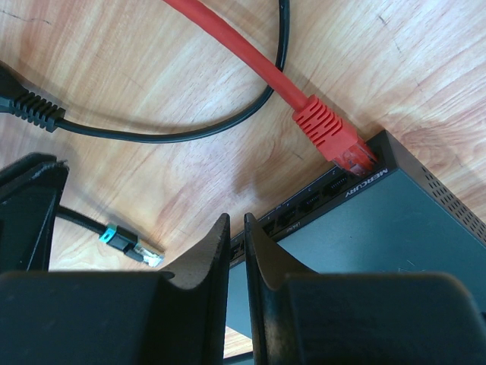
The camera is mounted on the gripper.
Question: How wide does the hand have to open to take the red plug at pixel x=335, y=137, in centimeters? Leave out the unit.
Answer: 1.4

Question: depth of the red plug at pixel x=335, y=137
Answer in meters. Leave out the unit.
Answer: 0.102

